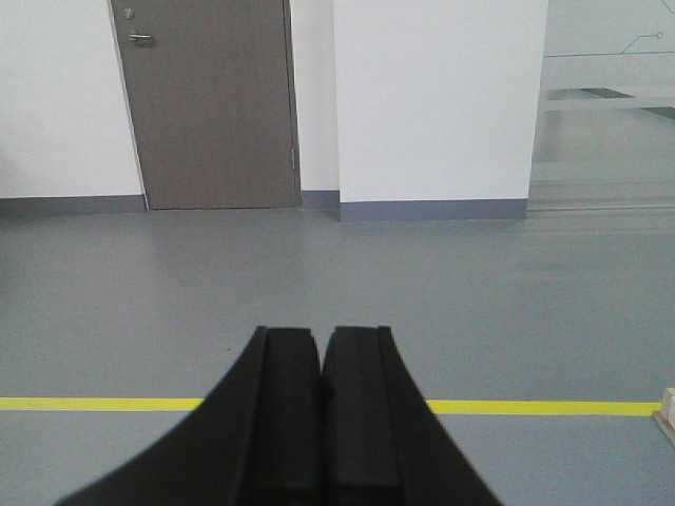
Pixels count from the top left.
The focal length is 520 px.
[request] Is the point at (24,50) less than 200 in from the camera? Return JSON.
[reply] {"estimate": true}
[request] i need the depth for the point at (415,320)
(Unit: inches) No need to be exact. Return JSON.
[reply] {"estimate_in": 71}
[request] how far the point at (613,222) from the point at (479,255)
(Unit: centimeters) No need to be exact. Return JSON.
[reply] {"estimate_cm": 79}
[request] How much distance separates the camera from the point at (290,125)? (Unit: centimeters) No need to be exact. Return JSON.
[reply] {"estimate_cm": 283}
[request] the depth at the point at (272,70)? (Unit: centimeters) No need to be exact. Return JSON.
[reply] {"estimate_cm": 273}
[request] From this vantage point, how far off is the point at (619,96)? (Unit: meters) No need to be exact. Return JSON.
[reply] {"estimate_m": 2.54}
